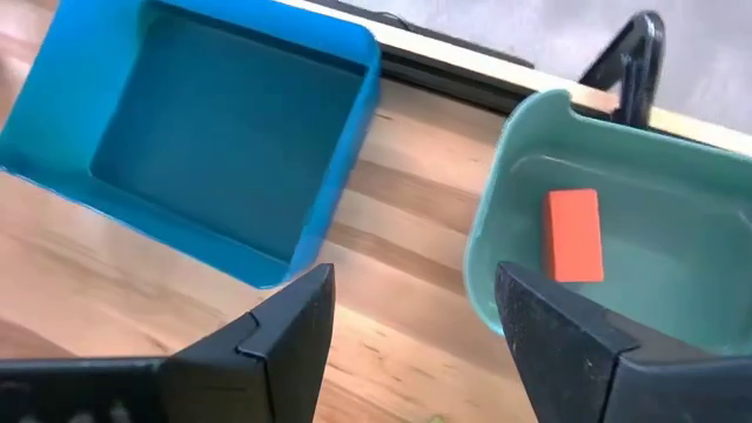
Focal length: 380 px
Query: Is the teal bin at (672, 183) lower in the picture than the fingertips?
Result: no
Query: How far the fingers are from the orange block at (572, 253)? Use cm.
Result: 18.4
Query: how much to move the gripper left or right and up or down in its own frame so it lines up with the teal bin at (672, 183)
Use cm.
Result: 20.1 to the right, 2.2 down
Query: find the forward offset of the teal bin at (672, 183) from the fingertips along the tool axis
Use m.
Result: 0.170
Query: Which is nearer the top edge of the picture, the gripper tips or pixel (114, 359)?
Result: the gripper tips
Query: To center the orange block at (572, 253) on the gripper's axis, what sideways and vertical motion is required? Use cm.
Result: 11.5 to the right, 5.8 down
